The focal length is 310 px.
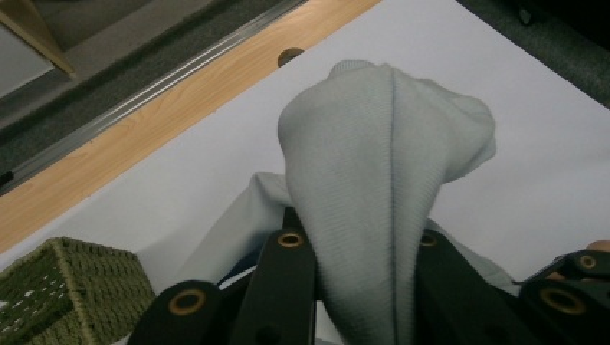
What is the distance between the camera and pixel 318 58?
45.7cm

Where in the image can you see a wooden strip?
(143, 135)

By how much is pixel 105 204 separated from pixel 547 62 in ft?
4.638

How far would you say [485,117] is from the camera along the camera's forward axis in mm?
92

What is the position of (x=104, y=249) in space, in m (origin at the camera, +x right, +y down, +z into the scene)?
(-0.211, 0.081, 0.326)

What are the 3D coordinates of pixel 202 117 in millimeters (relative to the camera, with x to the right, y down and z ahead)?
(-153, -83, 463)

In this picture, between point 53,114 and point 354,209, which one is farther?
point 53,114

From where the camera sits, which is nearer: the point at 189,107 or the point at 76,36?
the point at 189,107

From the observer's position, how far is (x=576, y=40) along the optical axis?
1.136 metres

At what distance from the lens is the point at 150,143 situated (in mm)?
456

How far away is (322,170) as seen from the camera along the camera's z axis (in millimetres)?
80

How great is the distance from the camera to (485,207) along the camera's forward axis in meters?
0.359

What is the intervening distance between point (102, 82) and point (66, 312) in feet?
3.894

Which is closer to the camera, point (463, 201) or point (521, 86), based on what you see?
point (463, 201)

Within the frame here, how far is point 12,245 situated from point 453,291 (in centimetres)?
55.7

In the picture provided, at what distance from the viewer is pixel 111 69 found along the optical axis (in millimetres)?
1283

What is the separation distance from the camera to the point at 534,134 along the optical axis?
386 mm

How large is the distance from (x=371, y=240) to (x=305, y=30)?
0.496 metres
